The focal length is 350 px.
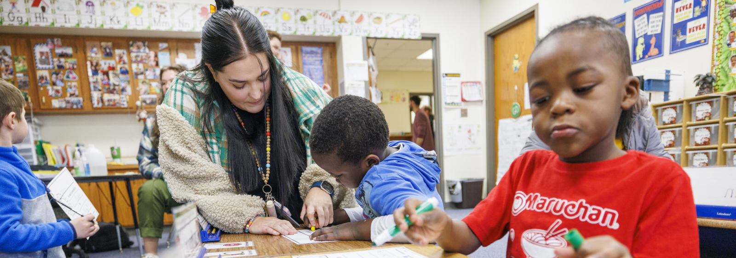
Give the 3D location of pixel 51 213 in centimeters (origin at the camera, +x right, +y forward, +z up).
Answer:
(-114, 125, -30)

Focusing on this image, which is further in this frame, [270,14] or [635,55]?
[270,14]

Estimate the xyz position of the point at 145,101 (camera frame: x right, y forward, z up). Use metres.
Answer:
(-2.22, 3.47, 0.27)

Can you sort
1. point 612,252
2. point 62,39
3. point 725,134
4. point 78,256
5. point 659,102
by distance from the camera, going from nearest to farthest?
point 612,252 → point 725,134 → point 659,102 → point 78,256 → point 62,39

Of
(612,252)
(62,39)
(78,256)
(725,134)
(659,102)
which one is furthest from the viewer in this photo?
(62,39)

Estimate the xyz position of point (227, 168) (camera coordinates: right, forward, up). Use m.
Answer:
(-0.40, 1.00, -0.11)

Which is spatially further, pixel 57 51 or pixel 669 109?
pixel 57 51

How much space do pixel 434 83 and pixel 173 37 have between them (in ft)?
8.86

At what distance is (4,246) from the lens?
3.22 feet

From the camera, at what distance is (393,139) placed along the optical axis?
6434 millimetres

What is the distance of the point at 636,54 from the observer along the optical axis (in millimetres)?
2326

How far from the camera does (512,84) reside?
11.6 ft

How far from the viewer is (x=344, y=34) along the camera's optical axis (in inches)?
140

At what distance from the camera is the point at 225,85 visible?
971 millimetres

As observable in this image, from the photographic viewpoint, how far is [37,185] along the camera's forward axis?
1.20 meters

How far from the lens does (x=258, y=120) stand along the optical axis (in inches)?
44.1

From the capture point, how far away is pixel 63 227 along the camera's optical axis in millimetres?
1094

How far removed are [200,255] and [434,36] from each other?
11.8ft

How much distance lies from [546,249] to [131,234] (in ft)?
12.8

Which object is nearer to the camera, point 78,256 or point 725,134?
point 725,134

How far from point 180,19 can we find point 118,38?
2.38 feet

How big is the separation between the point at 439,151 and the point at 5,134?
3410 mm

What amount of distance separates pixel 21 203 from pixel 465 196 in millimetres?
3460
